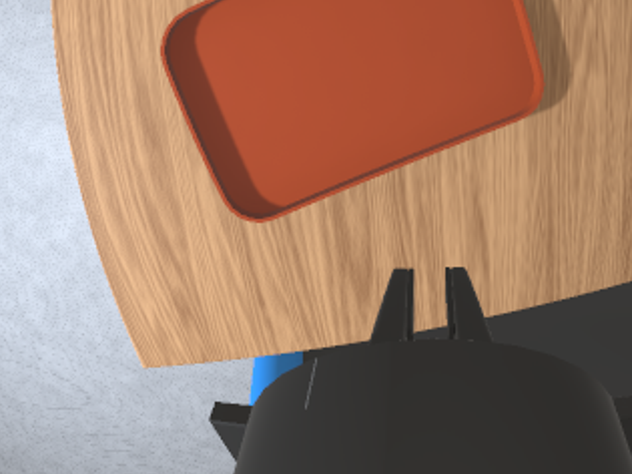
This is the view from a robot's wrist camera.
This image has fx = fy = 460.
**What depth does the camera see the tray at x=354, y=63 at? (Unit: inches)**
Approx. 8.6 in

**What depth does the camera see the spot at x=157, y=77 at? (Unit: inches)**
Approx. 8.8 in

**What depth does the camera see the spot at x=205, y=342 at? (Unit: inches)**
Approx. 11.2 in

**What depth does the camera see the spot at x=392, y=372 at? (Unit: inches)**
Approx. 2.5 in

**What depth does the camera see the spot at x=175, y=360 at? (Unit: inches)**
Approx. 11.4 in

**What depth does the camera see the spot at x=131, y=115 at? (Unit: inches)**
Approx. 9.1 in

